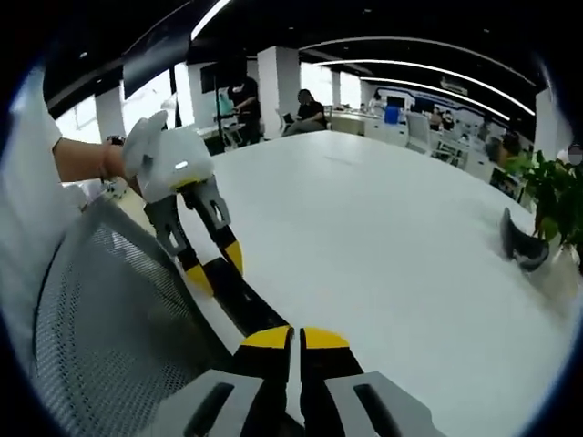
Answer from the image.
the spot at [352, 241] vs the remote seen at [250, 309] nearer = The remote seen at [250, 309].
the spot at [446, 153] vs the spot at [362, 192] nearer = The spot at [362, 192].
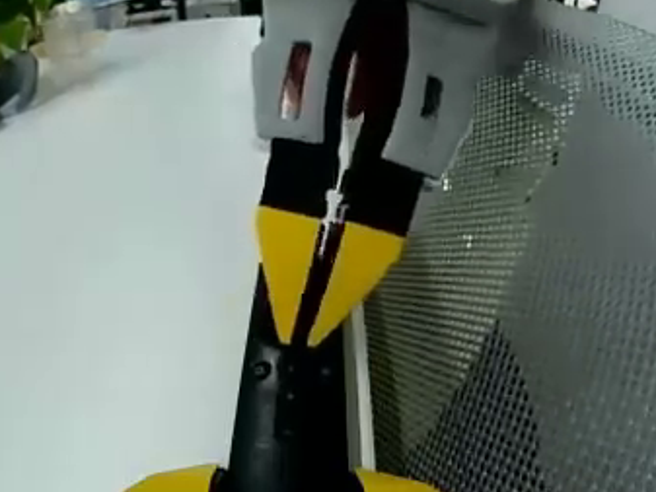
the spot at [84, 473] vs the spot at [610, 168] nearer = The spot at [84, 473].
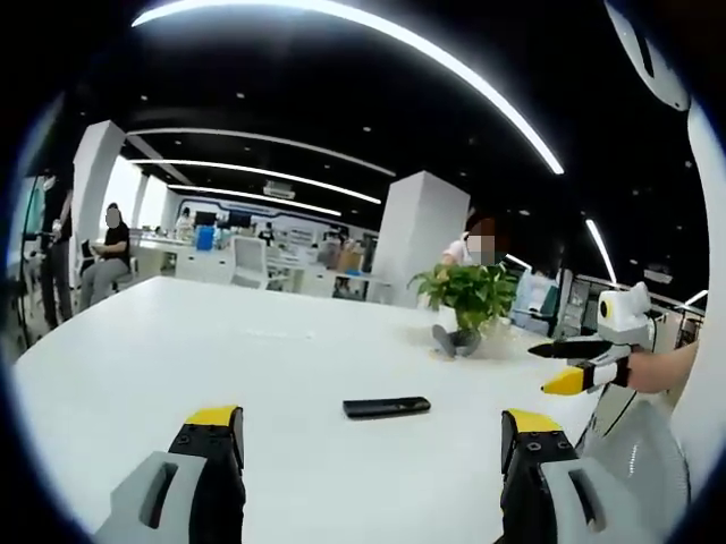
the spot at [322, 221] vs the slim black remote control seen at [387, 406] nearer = The slim black remote control seen at [387, 406].
